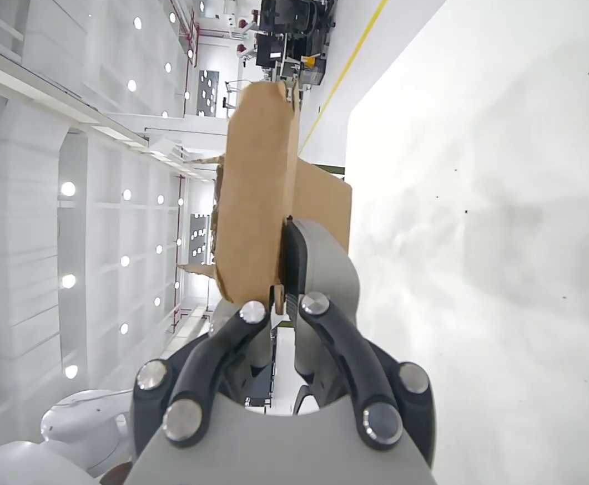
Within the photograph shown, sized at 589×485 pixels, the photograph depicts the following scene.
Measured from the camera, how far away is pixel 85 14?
369.4 centimetres

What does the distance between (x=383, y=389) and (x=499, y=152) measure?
266mm

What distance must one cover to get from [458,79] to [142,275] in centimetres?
661.2

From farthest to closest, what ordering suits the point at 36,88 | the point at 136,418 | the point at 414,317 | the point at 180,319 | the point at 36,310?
the point at 180,319
the point at 36,310
the point at 36,88
the point at 414,317
the point at 136,418

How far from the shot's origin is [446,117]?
30.8 centimetres

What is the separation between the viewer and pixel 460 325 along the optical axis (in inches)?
10.92

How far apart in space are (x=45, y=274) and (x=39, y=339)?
93.3cm

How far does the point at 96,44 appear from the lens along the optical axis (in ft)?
13.193

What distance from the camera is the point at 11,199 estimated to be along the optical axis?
3334 mm

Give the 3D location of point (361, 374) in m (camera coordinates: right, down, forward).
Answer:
(0.017, 0.034, 0.068)

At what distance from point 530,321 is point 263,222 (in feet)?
0.764

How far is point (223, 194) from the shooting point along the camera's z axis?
102mm

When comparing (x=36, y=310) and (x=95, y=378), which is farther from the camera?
(x=95, y=378)

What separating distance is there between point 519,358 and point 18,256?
5.067 meters

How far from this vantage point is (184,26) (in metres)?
5.891

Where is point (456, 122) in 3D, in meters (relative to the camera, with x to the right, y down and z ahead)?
(0.185, -0.138, 0.291)

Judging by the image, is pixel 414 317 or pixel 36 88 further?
pixel 36 88

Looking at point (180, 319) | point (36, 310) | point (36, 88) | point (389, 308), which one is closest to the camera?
point (389, 308)

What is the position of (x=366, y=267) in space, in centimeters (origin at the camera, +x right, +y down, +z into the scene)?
(14.4, 5.0, 53.4)

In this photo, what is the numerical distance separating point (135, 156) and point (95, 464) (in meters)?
6.304

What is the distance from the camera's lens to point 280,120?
0.322ft

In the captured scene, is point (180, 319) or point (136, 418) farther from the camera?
point (180, 319)

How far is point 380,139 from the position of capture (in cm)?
48.8
